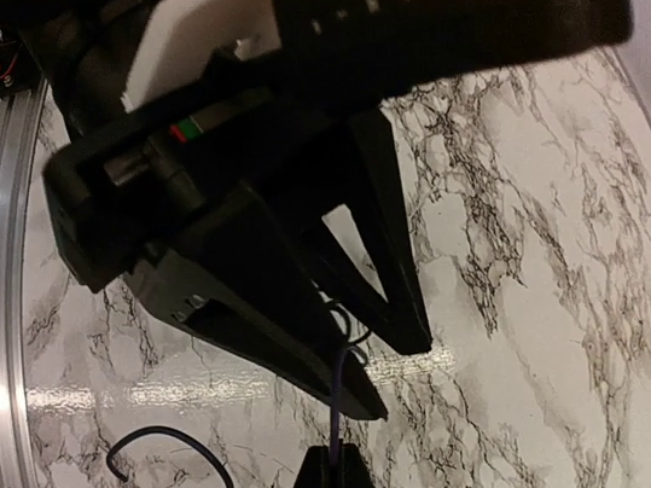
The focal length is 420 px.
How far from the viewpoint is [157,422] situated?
270 mm

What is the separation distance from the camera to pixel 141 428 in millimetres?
267

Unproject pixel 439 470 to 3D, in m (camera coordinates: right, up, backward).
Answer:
(0.087, -0.173, -0.279)

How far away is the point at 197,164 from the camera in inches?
3.26

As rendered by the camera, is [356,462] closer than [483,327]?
Yes

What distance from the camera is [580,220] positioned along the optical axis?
0.356 m

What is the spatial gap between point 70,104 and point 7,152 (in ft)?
1.059

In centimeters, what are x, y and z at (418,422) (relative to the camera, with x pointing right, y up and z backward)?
(7.0, -13.4, -28.9)

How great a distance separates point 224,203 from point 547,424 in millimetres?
339

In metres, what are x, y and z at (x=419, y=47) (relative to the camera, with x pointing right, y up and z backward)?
(0.012, 0.025, -0.048)

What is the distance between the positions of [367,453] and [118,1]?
30.3cm

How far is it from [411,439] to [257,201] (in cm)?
26.4

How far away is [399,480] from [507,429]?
98mm

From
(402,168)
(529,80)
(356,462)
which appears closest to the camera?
(356,462)

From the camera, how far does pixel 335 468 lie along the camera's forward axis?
0.084 metres

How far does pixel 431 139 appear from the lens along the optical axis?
36.1cm

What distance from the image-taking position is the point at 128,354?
282mm

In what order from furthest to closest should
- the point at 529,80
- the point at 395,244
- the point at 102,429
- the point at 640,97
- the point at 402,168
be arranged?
the point at 640,97
the point at 529,80
the point at 402,168
the point at 102,429
the point at 395,244

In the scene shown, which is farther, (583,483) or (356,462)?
(583,483)

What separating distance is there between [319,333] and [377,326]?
4.7 cm

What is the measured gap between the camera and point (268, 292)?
90 mm

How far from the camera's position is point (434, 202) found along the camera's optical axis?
1.123 ft

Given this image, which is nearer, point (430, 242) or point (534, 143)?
point (430, 242)
